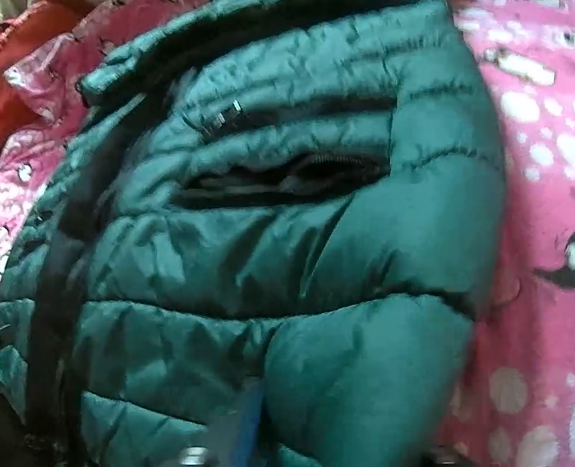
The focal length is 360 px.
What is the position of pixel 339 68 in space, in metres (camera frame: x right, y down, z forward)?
(0.026, -0.090, 0.177)

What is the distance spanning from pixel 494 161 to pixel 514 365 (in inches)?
2.60

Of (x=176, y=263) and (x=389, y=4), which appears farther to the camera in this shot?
(x=389, y=4)

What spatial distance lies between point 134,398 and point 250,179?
10.6 centimetres

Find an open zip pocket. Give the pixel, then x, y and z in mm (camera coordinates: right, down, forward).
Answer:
[282,183], at (-2, -20, 140)

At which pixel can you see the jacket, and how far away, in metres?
[277,234], 0.123 metres

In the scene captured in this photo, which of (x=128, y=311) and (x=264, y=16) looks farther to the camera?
(x=264, y=16)

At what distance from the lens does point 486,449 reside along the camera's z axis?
0.082 meters

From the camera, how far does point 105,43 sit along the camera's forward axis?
0.558 meters

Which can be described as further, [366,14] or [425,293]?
[366,14]

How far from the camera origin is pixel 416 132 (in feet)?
0.386

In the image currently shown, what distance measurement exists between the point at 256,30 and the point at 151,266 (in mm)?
229

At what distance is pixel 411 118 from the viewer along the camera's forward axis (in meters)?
0.125

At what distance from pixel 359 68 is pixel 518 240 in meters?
0.115

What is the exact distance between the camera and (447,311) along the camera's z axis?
3.03 inches

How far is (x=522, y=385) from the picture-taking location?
86 millimetres

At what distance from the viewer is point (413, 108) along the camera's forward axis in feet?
0.425

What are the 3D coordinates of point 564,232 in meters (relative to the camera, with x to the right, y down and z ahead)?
(0.098, -0.005, 0.100)

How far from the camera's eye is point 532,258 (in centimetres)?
10.3
